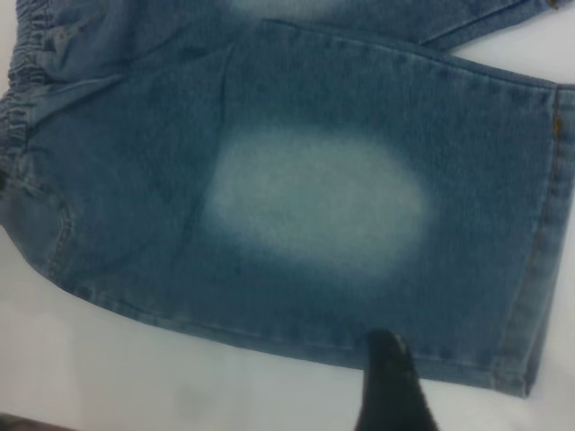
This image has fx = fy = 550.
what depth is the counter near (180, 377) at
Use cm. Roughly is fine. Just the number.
41
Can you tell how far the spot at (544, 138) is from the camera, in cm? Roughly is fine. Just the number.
33
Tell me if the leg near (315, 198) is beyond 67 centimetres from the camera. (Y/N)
N
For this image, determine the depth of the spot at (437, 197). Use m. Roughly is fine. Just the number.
0.35
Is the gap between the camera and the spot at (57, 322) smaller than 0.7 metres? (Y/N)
Y
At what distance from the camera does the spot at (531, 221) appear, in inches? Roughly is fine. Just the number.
13
